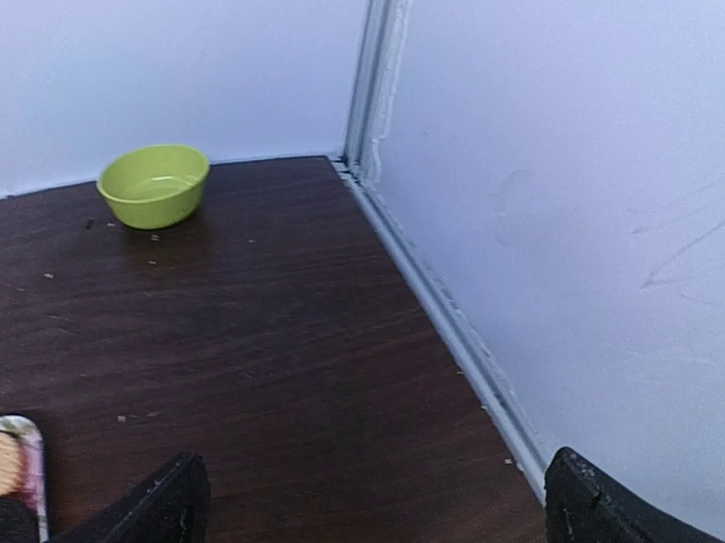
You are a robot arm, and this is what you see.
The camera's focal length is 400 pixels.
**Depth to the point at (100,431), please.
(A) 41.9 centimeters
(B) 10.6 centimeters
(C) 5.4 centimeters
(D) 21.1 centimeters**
(D)

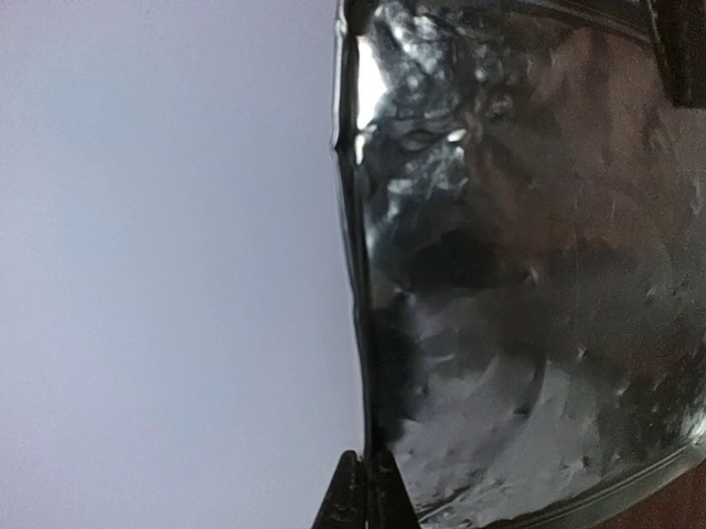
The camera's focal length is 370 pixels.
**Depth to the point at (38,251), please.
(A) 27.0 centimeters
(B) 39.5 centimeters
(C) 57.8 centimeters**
(A)

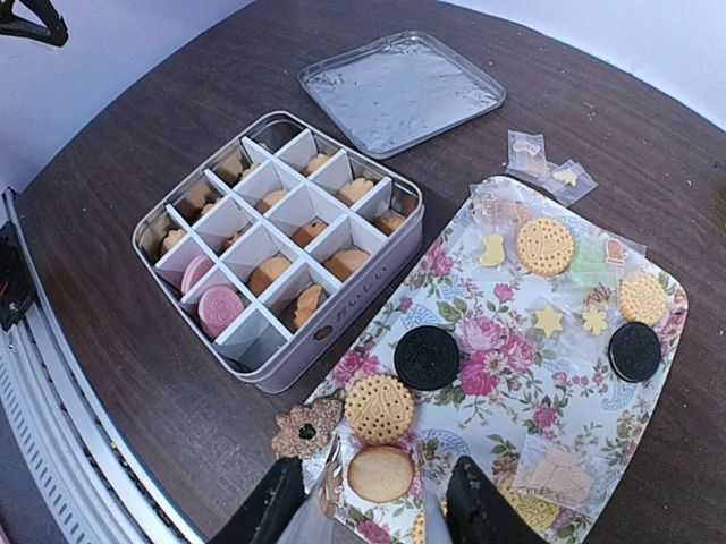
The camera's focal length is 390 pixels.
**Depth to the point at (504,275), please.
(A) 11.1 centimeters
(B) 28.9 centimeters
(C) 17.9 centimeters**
(B)

